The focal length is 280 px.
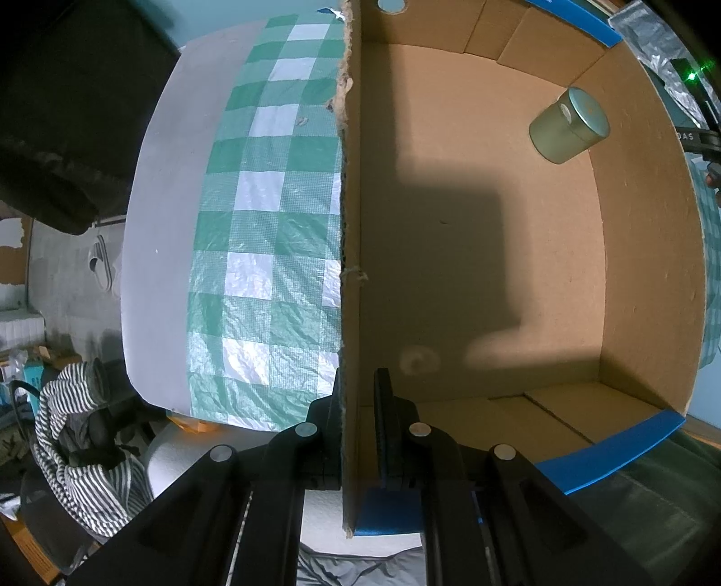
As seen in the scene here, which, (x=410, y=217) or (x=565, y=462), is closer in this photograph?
(x=565, y=462)

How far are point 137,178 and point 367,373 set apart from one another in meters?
0.259

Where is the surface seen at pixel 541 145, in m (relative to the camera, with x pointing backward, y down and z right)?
(-0.165, -0.120, 0.146)

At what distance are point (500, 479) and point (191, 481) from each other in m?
0.079

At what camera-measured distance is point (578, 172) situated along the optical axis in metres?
0.173

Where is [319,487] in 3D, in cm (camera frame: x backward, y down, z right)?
(-6.3, 5.4, -1.1)

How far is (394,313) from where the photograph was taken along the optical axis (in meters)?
0.175

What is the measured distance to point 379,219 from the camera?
17.4 cm

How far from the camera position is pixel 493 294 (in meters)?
0.175

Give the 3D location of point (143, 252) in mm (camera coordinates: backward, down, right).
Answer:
(-176, -35, -178)

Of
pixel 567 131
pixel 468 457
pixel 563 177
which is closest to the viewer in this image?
pixel 468 457

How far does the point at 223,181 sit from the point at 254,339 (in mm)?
118

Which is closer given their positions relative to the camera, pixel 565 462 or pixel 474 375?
pixel 565 462

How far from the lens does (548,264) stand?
0.175 meters

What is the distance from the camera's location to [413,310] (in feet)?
0.576

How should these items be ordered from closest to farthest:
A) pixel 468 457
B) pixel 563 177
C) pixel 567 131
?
pixel 468 457 → pixel 567 131 → pixel 563 177

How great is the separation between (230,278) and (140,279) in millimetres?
92

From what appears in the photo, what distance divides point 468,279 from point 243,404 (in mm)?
182

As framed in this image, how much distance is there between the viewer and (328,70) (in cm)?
17.4

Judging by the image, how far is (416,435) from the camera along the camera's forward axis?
7.3 centimetres

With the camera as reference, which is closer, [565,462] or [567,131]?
[565,462]

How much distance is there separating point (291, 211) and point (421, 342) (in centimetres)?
12.2

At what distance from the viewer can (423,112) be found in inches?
6.79
